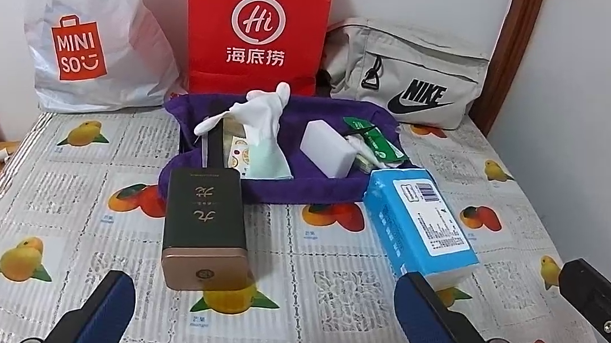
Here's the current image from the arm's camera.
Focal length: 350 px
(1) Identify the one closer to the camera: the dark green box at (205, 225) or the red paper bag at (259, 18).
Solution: the dark green box
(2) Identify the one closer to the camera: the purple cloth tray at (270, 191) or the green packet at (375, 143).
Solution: the purple cloth tray
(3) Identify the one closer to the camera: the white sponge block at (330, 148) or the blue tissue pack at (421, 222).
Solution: the blue tissue pack
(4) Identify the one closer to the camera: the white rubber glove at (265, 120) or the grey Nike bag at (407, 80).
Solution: the white rubber glove
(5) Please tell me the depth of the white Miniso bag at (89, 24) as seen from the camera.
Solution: 16.1 inches
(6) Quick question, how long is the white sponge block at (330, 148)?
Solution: 3.5 inches
